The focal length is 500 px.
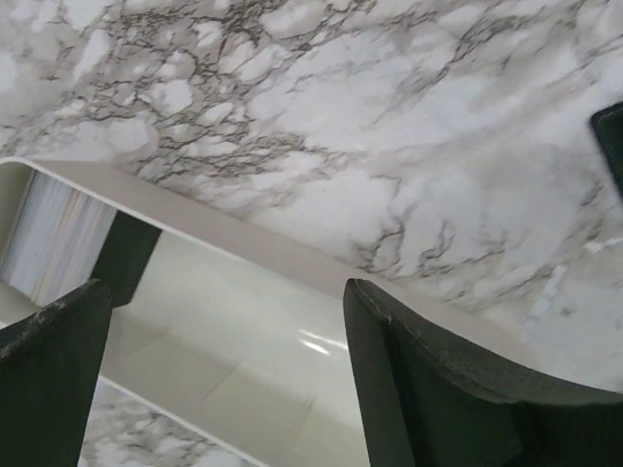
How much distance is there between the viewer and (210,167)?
12.75 inches

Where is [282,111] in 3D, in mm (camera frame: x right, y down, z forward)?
(-19, -76, 310)

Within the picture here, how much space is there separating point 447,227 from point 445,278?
3.0 cm

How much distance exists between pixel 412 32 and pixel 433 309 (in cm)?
15.8

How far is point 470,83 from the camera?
0.940ft

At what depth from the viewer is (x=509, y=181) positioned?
0.289 metres

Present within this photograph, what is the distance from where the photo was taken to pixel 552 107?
28.0cm

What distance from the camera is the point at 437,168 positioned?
11.64 inches

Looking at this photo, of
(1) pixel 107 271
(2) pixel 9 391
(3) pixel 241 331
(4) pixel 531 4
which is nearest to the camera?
(2) pixel 9 391

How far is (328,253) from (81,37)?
228 mm

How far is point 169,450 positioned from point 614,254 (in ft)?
1.025

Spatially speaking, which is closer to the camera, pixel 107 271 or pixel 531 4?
pixel 531 4

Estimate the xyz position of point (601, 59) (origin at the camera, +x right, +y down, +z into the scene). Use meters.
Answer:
(0.148, -0.090, 0.273)

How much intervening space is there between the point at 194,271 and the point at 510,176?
0.666 ft

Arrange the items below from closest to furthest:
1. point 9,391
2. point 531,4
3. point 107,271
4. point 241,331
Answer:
point 9,391, point 531,4, point 107,271, point 241,331

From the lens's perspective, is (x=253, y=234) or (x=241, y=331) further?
(x=241, y=331)

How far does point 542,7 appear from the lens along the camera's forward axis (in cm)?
27.5

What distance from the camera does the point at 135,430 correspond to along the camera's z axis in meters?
0.363

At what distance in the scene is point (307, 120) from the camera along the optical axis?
0.307 m

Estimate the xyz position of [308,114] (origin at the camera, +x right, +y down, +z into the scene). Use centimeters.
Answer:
(-0.3, -7.3, 30.7)

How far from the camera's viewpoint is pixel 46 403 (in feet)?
0.309

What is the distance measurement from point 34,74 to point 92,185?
0.145 meters
